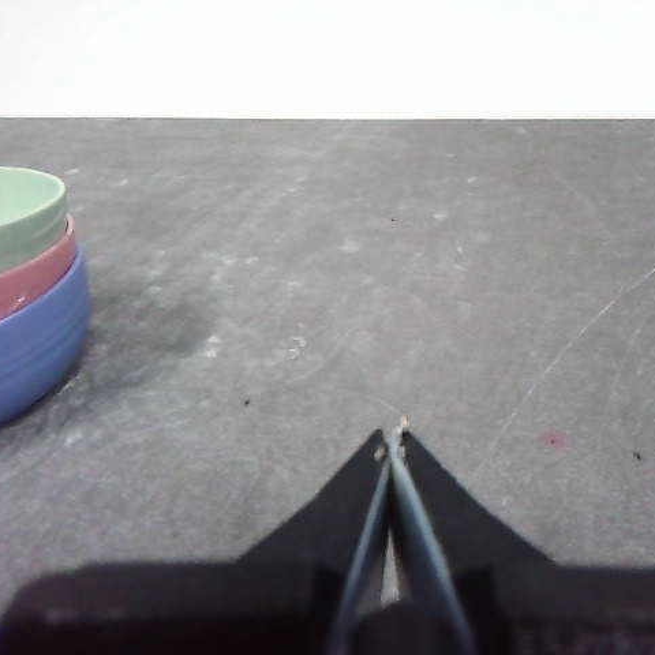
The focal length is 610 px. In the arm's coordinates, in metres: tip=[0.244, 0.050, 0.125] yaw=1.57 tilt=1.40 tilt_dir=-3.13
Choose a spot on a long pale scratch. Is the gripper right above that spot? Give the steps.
Long pale scratch: at (627, 291)
Spot straight below the gripper: below the image
Gap right in the image ≈ 0.150 m
Gap up in the image ≈ 0.251 m
Image right, in the arm's axes = (cos(yaw), sin(yaw)) = (cos(1.57), sin(1.57)) = (0.001, 1.000)
Image up, in the arm's axes = (-sin(yaw), cos(yaw)) = (-1.000, 0.001)
Move = gap right * image right + gap up * image up = 0.150 * (0.001, 1.000) + 0.251 * (-1.000, 0.001) = (-0.251, 0.150) m
Target = tip + move = (0.244, 0.050) + (-0.251, 0.150) = (-0.007, 0.200) m
Length of the move = sqrt((-0.251)^2 + 0.150^2) = 0.292 m
Lined up (within 0.02 m)? 0.292 >= 0.02, so no
